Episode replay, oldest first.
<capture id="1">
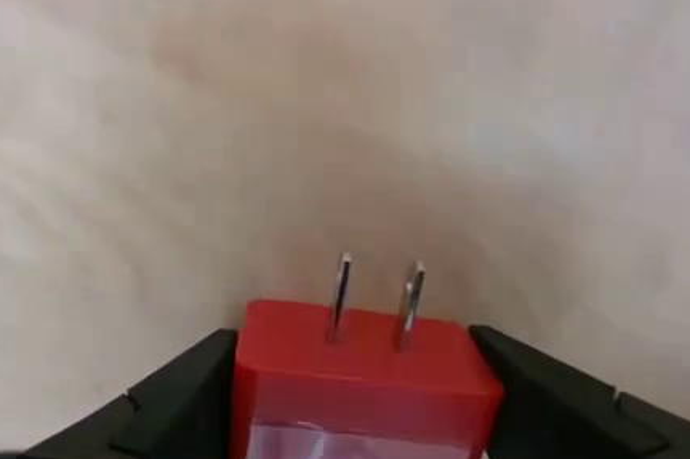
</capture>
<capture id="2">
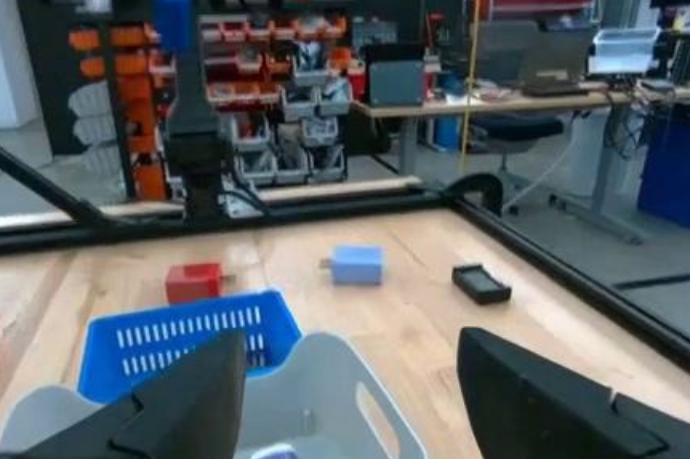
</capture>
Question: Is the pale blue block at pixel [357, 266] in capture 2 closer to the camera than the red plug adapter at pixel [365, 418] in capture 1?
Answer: No.

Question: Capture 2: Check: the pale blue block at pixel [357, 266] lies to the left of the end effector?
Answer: No.

